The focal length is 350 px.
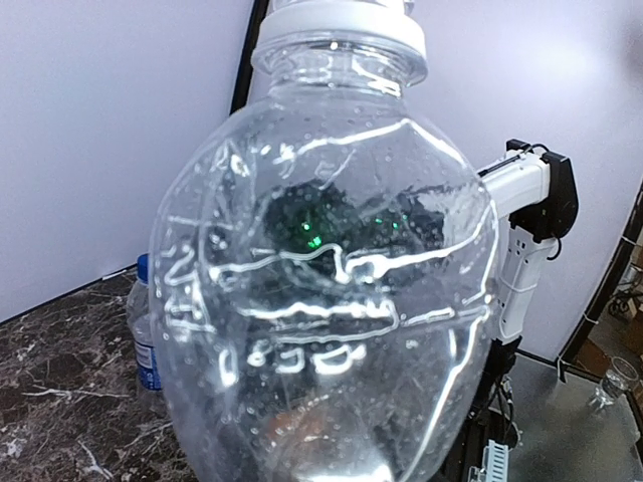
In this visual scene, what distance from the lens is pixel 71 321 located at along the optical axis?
0.50 metres

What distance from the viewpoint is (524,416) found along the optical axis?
0.52 meters

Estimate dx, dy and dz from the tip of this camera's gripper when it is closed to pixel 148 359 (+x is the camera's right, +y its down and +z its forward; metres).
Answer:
(-0.190, 0.079, 0.254)

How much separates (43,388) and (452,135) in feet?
2.88

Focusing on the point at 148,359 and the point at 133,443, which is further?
the point at 148,359

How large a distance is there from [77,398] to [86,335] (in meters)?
0.14

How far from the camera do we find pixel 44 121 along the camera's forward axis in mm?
432

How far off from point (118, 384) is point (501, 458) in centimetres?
51.3

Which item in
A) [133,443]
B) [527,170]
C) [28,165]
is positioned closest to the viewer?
[133,443]

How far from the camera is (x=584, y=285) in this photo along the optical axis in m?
0.61

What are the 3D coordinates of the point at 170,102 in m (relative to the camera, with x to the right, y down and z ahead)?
(-0.318, -0.310, 0.680)

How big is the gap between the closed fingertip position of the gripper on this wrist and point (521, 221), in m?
0.45

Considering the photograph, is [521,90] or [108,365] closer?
[108,365]

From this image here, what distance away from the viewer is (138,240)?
29.22 inches

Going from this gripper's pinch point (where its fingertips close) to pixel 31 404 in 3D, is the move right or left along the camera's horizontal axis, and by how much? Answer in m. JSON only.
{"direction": "left", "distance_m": 0.394}

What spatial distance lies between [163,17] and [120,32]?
0.358ft

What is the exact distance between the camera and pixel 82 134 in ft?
1.69

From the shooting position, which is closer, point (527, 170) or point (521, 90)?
point (527, 170)

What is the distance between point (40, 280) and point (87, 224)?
0.497ft

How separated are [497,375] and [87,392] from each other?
653 mm

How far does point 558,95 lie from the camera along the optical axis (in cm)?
54.4

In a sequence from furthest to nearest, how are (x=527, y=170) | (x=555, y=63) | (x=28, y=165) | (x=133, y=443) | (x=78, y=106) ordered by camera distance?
(x=555, y=63), (x=78, y=106), (x=28, y=165), (x=527, y=170), (x=133, y=443)

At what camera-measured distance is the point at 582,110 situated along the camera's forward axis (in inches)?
20.81

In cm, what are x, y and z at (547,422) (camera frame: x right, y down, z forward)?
(45.6, 35.0, 50.2)

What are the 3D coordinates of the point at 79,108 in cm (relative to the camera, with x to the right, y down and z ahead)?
(-41.7, -23.9, 48.7)

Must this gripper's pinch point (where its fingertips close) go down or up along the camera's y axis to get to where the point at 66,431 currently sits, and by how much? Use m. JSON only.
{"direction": "down", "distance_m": 0.191}

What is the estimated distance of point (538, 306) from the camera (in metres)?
0.68
